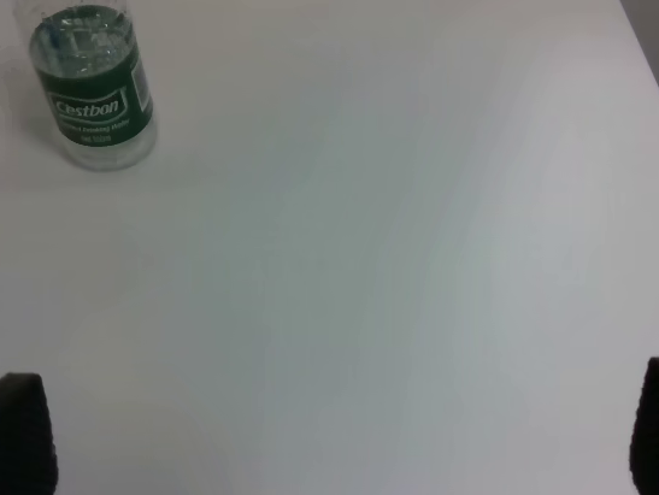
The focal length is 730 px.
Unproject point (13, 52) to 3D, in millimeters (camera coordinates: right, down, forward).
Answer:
(-207, -128, 489)

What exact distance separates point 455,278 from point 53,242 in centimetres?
22.4

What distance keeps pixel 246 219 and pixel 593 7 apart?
357 millimetres

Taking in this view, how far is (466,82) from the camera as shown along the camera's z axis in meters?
0.524

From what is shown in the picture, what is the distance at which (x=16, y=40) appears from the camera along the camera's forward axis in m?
0.496

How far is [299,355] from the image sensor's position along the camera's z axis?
14.84 inches

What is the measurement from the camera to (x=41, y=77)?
38.9 cm

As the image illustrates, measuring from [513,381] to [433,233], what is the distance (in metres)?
0.102

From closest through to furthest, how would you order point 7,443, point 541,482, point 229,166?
point 7,443, point 541,482, point 229,166

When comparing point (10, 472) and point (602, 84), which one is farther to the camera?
point (602, 84)

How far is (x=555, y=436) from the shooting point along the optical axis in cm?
36.6

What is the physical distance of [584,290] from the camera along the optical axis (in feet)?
1.389

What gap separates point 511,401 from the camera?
375 millimetres

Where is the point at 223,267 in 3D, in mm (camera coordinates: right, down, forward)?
(-59, 11, 405)

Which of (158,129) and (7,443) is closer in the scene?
(7,443)

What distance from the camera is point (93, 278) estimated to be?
15.39 inches

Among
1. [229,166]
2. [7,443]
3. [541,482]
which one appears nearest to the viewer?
[7,443]

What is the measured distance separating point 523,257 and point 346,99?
0.162 meters

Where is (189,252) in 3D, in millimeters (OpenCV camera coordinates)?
(-78, 3, 409)

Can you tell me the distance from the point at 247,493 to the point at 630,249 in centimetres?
26.9

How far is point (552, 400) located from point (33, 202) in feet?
0.990

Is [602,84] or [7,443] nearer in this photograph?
[7,443]

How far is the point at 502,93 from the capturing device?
52.1 cm
